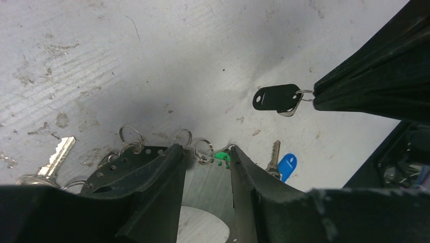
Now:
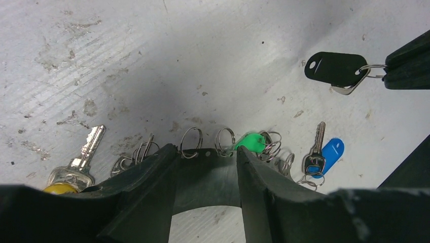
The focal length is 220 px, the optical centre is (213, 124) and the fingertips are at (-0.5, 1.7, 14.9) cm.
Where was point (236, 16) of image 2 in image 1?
[200, 47]
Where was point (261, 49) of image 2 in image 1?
[222, 76]
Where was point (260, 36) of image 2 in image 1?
[222, 64]
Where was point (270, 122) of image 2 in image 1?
[230, 139]
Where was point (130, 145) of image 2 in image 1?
[98, 155]
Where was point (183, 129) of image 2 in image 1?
[150, 143]
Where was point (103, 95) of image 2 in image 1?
[75, 109]
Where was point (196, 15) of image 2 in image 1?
[166, 45]
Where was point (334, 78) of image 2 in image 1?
[278, 104]
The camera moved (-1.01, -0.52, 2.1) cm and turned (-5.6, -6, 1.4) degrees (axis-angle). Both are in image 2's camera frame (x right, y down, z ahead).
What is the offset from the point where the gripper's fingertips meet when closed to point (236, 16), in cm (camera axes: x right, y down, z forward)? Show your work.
Same point in image 1: (200, 47)
Lens distortion: small
With the camera's turn undone = (200, 47) rotated by (5.6, 6, -1.4) degrees = (221, 22)
Parallax in x = 221 - 236 = -15 px
Pixels from centre = 221 - 213 = 8 px
Depth = (focal length * move right - pixels from centre * move ahead) / parallax = (220 * (-1.01) - 8 * 2.1) / (-15) = (-222.2 - 16.8) / (-15) = -239 / (-15) = 15.9 cm
Right of the camera = (x - centre x) * depth / focal length = (236 - 213) * 15.9 / 220 = 1.7 cm
Down from the camera = (y - centre y) * depth / focal length = (16 - 124) * 15.9 / 220 = -7.8 cm
Offset = (right, down, depth) - fingertips = (1.7, -7.8, 15.9) - (-0.5, 1.7, 14.9) = (2.2, -9.5, 1.0) cm
Would closing now pinch that exact spot? no
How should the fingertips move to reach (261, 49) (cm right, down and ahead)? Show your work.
Same point in image 1: (222, 76)
Lens distortion: small
With the camera's turn undone = (222, 76) rotated by (5.6, 6, -1.4) degrees = (244, 52)
Parallax in x = 244 - 261 = -17 px
Pixels from centre = 244 - 213 = 31 px
Depth = (focal length * move right - pixels from centre * move ahead) / parallax = (220 * (-1.01) - 31 * 2.1) / (-17) = (-222.2 - 65.1) / (-17) = -287.3 / (-17) = 16.9 cm
Right of the camera = (x - centre x) * depth / focal length = (261 - 213) * 16.9 / 220 = 3.7 cm
Down from the camera = (y - centre y) * depth / focal length = (49 - 124) * 16.9 / 220 = -5.8 cm
Offset = (right, down, depth) - fingertips = (3.7, -5.8, 16.9) - (-0.5, 1.7, 14.9) = (4.2, -7.5, 2.0) cm
Would closing now pinch that exact spot? no
